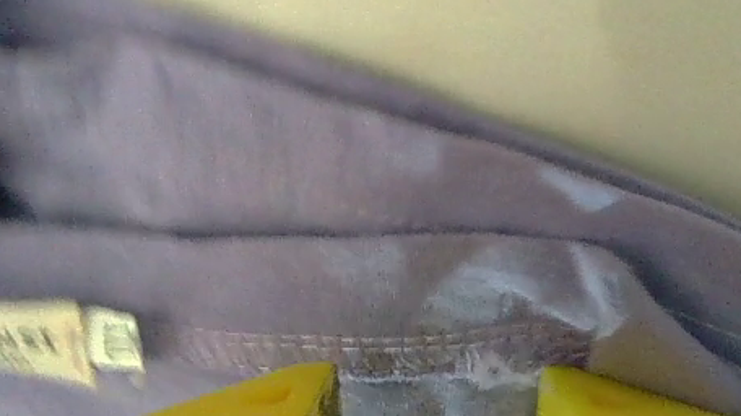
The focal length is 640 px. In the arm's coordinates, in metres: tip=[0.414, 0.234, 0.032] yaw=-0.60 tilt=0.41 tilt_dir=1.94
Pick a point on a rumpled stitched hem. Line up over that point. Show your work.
Rumpled stitched hem: at (403, 348)
Spot straight below the gripper: (450, 377)
Error right in the picture ≈ -0.007 m
Error up in the picture ≈ 0.004 m
Picture right, in the arm's axes = (cos(yaw), sin(yaw)) = (cos(-0.60), sin(-0.60)) = (0.825, -0.565)
Picture up, in the arm's axes = (-sin(yaw), cos(yaw)) = (0.565, 0.825)
Move = error right × picture right + error up × picture up = -0.007 × (0.825, -0.565) + 0.004 × (0.565, 0.825) = (-0.004, 0.007) m
Target = tip + move = (0.414, 0.234) + (-0.004, 0.007) = (0.410, 0.241) m
Length of the move = √((-0.004)² + 0.007²) = 0.008 m
Lined up before the move (within 0.02 m)? 0.008 < 0.02, so yes
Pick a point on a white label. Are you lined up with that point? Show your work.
White label: at (12, 337)
Spot straight below the gripper: (450, 377)
Error right in the picture ≈ -0.080 m
Error up in the picture ≈ -0.004 m
Picture right, in the arm's axes = (cos(yaw), sin(yaw)) = (cos(-0.60), sin(-0.60)) = (0.825, -0.565)
Picture up, in the arm's axes = (-sin(yaw), cos(yaw)) = (0.565, 0.825)
Move = error right × picture right + error up × picture up = -0.080 × (0.825, -0.565) + (-0.004) × (0.565, 0.825) = (-0.068, 0.042) m
Target = tip + move = (0.414, 0.234) + (-0.068, 0.042) = (0.346, 0.276) m
Length of the move = √((-0.068)² + 0.042²) = 0.080 m
Lined up (within 0.02 m)? 0.080 ≥ 0.02, so no
